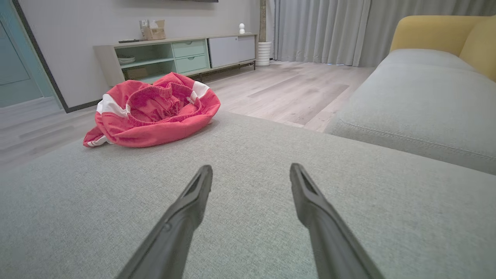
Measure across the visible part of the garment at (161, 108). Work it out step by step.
Physical size ~ 24.1 cm
Edge pixels: (95, 121), (217, 98)
Size in pixels = sqrt((217 - 95)**2 + (121 - 98)**2) = 124 px
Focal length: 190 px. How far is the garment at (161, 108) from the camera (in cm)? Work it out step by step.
Distance = focal length * physical size / size in pixels = 190 * 24.1 / 124 = 36.9 cm
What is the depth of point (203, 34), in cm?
244.6
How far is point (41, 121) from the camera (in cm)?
156.0
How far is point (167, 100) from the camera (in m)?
0.370
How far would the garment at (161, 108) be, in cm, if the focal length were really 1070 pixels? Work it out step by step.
Distance = focal length * physical size / size in pixels = 1070 * 24.1 / 124 = 208.0 cm
